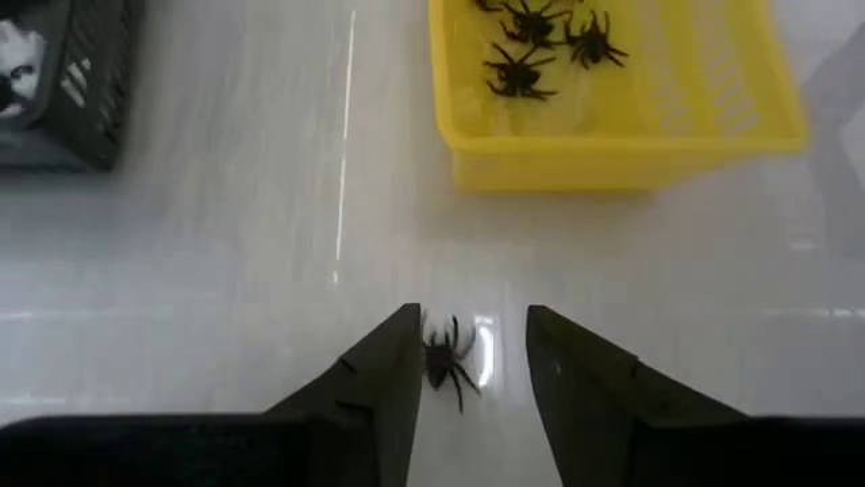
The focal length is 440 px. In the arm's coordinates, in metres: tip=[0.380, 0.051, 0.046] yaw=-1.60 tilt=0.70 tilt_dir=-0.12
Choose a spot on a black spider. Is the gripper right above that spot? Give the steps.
Black spider: at (442, 356)
Where the gripper would land: (454, 350)
Error right in the image ≈ -0.005 m
Error up in the image ≈ -0.002 m
Image right, in the arm's axes = (cos(yaw), sin(yaw)) = (cos(-1.60), sin(-1.60)) = (-0.029, -1.000)
Image up, in the arm's axes = (-sin(yaw), cos(yaw)) = (1.000, -0.029)
Move = error right × image right + error up × image up = -0.005 × (-0.029, -1.000) + (-0.002) × (1.000, -0.029) = (-0.002, 0.005) m
Goal = tip + move = (0.380, 0.051) + (-0.002, 0.005) = (0.378, 0.056) m
Distance to move = √((-0.002)² + 0.005²) = 0.005 m
Lined up (within 0.02 m)? 0.005 < 0.02, so yes
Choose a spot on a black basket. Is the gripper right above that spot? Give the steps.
Black basket: at (61, 137)
Where the gripper would land: (454, 350)
Error right in the image ≈ -0.122 m
Error up in the image ≈ 0.055 m
Image right, in the arm's axes = (cos(yaw), sin(yaw)) = (cos(-1.60), sin(-1.60)) = (-0.029, -1.000)
Image up, in the arm's axes = (-sin(yaw), cos(yaw)) = (1.000, -0.029)
Move = error right × image right + error up × image up = -0.122 × (-0.029, -1.000) + 0.055 × (1.000, -0.029) = (0.059, 0.120) m
Goal = tip + move = (0.380, 0.051) + (0.059, 0.120) = (0.439, 0.171) m
Distance to move = √(0.059² + 0.120²) = 0.134 m
Lined up (within 0.02 m)? 0.134 ≥ 0.02, so no
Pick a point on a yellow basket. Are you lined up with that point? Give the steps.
Yellow basket: at (641, 123)
Where the gripper would land: (454, 350)
Error right in the image ≈ 0.082 m
Error up in the image ≈ 0.096 m
Image right, in the arm's axes = (cos(yaw), sin(yaw)) = (cos(-1.60), sin(-1.60)) = (-0.029, -1.000)
Image up, in the arm's axes = (-sin(yaw), cos(yaw)) = (1.000, -0.029)
Move = error right × image right + error up × image up = 0.082 × (-0.029, -1.000) + 0.096 × (1.000, -0.029) = (0.094, -0.085) m
Goal = tip + move = (0.380, 0.051) + (0.094, -0.085) = (0.474, -0.034) m
Distance to move = √(0.094² + (-0.085)²) = 0.127 m
Lined up (within 0.02 m)? 0.127 ≥ 0.02, so no
